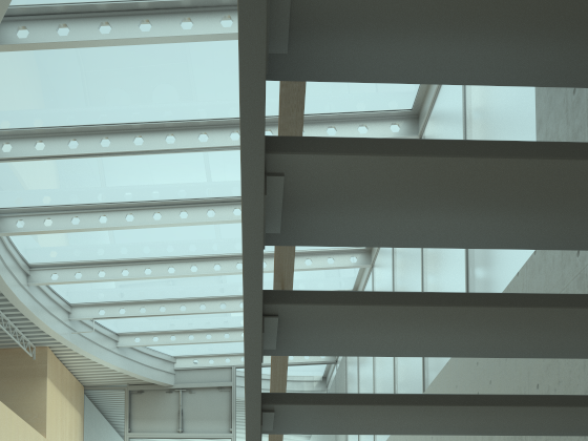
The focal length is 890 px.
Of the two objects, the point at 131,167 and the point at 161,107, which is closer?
the point at 161,107

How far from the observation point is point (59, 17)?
750 centimetres

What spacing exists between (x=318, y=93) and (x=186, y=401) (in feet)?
30.3

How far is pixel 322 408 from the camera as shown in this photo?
288 cm

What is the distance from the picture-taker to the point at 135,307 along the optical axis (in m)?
13.8

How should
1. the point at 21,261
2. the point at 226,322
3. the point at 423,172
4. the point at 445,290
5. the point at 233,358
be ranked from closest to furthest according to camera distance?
the point at 423,172
the point at 445,290
the point at 21,261
the point at 226,322
the point at 233,358

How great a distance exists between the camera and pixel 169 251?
39.4 ft

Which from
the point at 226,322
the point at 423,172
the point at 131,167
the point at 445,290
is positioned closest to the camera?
the point at 423,172

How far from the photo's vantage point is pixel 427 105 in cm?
883

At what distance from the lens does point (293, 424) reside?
10.2 feet

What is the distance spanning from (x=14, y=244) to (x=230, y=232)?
2.62 metres

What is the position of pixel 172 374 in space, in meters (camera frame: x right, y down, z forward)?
(-2.27, 2.72, 16.82)

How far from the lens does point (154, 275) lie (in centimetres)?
1219

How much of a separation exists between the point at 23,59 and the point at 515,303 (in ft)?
20.7

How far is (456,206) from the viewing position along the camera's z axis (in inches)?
90.3

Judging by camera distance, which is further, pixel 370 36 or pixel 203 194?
pixel 203 194

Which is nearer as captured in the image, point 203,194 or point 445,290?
point 445,290

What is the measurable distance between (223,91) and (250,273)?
6.54 meters

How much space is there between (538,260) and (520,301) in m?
2.69

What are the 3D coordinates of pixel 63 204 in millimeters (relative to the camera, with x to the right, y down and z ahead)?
(-2524, -156, 10488)

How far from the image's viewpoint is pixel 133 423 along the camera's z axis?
16.5m

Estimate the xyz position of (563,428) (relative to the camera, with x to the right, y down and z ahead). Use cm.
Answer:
(98, 71, 318)

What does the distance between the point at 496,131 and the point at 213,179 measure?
4.40 metres
